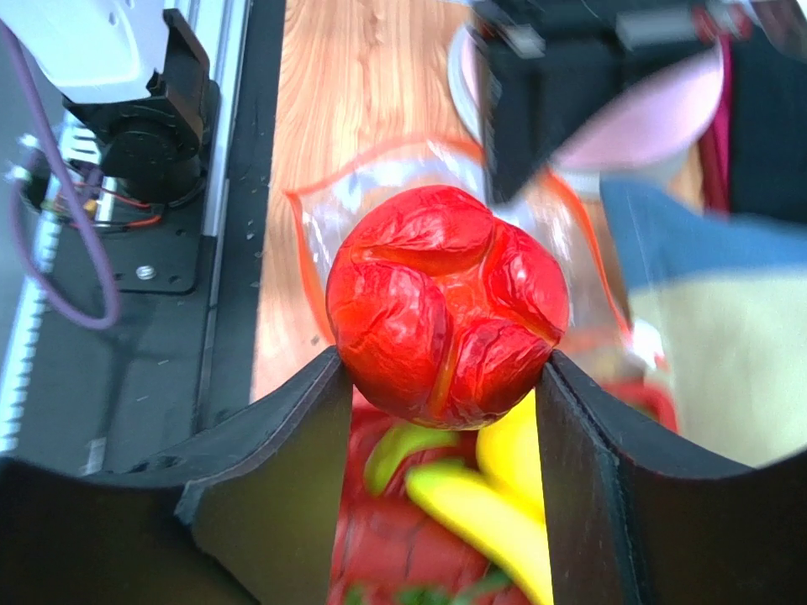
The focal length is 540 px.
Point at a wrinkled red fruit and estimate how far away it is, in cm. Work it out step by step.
Pixel: (448, 301)
Endpoints: (341, 245), (536, 378)
Size in the image = sqrt((536 - 341)^2 + (378 - 245)^2) = 236 px
Physical size: about 5.9 cm
Distance = focal length * physical size / size in the image = 540 * 5.9 / 236 = 13.5 cm
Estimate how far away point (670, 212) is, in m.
0.42
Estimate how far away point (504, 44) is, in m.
0.22
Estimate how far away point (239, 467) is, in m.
0.07
